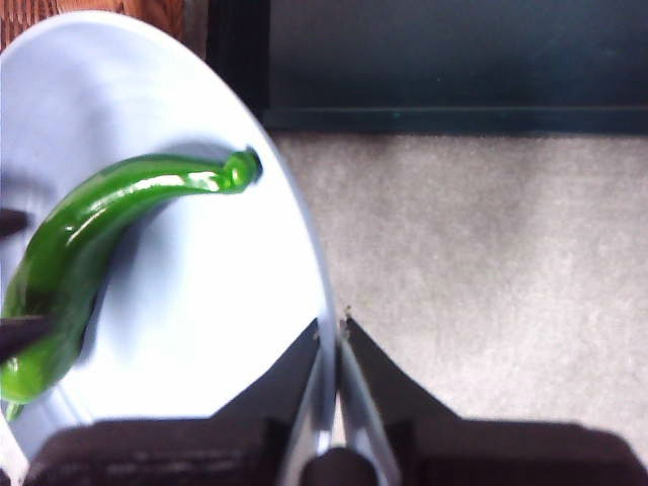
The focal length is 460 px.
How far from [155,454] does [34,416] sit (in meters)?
0.194

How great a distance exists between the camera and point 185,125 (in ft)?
0.504

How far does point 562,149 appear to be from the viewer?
18.8 centimetres

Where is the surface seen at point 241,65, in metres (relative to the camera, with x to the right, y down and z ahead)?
(-0.054, -0.105, 0.272)

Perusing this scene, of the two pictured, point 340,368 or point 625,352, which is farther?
point 625,352

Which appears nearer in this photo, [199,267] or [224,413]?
[224,413]

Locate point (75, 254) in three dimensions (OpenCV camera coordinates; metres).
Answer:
(-0.097, 0.005, 0.174)

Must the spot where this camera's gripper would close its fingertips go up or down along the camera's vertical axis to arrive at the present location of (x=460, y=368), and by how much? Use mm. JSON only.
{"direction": "down", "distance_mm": 30}

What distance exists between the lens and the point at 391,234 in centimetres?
23.1

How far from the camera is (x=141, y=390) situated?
19.4 cm

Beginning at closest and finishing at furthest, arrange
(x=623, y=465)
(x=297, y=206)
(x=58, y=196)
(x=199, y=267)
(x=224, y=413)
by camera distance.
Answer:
(x=623, y=465) → (x=224, y=413) → (x=297, y=206) → (x=199, y=267) → (x=58, y=196)

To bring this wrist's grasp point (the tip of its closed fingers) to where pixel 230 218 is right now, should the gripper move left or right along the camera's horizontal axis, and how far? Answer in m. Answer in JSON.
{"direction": "left", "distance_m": 0.036}

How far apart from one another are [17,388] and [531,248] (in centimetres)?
21.6

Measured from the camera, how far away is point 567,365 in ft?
0.632

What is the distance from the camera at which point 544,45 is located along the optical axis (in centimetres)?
18.7

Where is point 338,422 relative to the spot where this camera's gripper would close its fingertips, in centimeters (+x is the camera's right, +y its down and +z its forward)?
(0.2, 5.9, 10.1)

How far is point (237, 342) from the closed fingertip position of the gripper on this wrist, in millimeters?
55

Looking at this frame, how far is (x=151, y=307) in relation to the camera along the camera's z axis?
0.616ft

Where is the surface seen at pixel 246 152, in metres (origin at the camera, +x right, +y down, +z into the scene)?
(-0.027, -0.028, 0.142)

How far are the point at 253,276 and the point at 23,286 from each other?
9.3cm

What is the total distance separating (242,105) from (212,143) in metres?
0.041

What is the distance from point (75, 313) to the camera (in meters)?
0.188

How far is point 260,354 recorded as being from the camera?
159 mm

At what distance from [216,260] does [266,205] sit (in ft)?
0.113

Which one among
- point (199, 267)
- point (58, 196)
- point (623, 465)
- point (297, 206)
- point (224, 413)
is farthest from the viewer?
point (58, 196)

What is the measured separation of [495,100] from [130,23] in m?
0.145

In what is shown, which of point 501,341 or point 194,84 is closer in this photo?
point 194,84
